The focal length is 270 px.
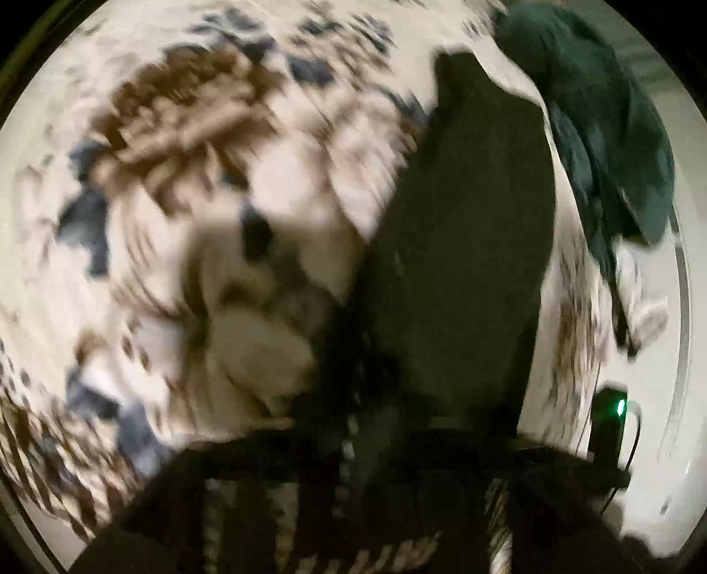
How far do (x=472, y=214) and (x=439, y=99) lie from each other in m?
0.142

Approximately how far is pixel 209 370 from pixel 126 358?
0.051m

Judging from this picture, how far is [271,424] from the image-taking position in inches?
5.58

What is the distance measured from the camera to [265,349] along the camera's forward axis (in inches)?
5.66

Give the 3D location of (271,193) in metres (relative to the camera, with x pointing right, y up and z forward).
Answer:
(-0.050, 0.064, 0.146)

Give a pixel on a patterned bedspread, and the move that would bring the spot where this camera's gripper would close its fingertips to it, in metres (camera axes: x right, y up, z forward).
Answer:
(185, 146), offset (-0.104, 0.129, -0.010)

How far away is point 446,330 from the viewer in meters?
0.206

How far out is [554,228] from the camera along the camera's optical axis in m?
0.304

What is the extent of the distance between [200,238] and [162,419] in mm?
104

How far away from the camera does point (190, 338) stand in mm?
124

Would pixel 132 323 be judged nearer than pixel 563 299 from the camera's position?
Yes

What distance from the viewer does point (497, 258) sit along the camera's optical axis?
238 millimetres

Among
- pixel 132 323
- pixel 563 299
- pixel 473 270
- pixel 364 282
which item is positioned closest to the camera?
pixel 132 323

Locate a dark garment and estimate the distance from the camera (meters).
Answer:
(464, 230), 0.216 meters

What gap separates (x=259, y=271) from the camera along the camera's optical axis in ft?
0.470

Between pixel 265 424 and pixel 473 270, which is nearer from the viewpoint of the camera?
pixel 265 424

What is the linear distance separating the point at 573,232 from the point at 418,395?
1.519ft

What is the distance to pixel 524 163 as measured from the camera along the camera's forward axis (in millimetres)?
276

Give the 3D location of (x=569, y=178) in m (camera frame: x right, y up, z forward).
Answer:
(0.452, 0.262, 0.396)
